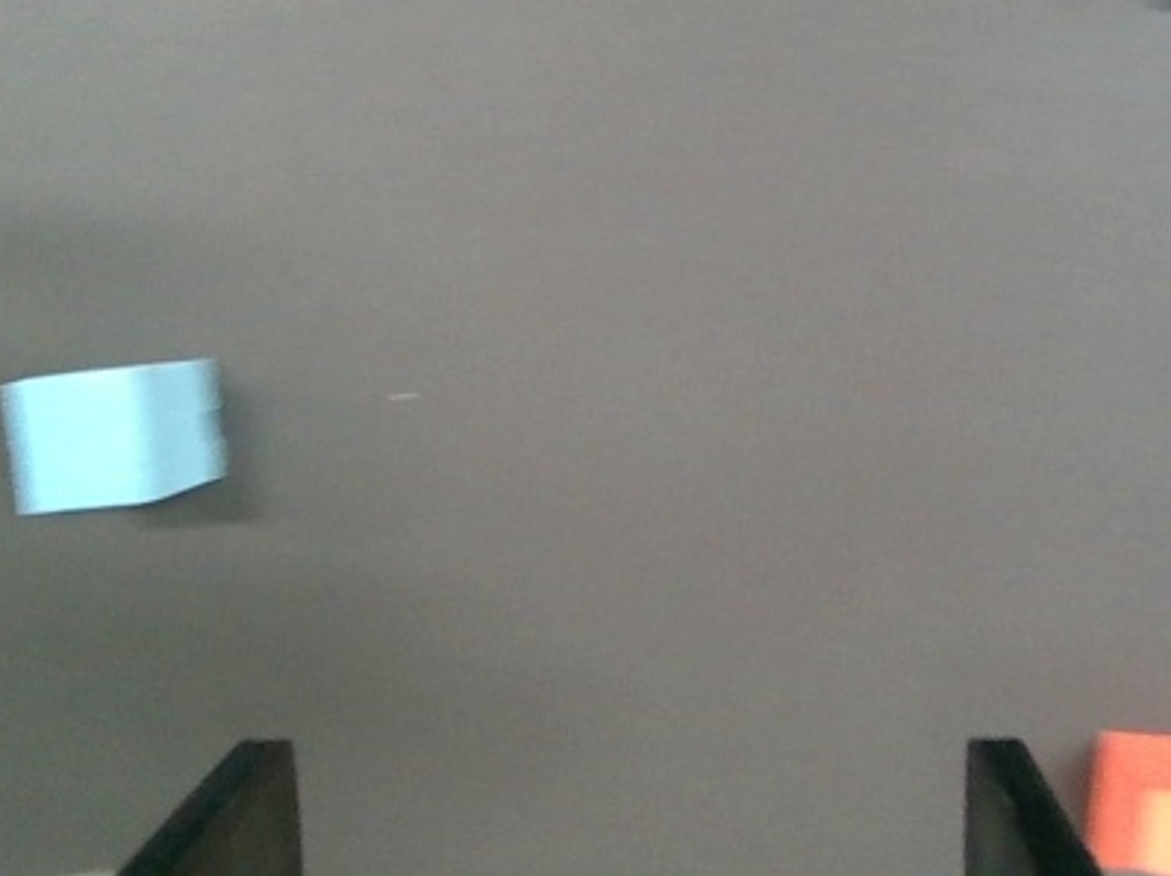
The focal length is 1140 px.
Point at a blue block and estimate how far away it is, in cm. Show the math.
Location: (98, 433)
Opposite edges: (107, 371), (120, 503)
Size in pixels = sqrt((120 - 107)^2 + (503 - 371)^2) = 133 px
Physical size: about 5.9 cm
Depth = focal length * physical size / size in pixels = 1140 * 5.9 / 133 = 50.6 cm
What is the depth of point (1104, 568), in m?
0.545
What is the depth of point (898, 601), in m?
0.551
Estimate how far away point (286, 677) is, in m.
0.569
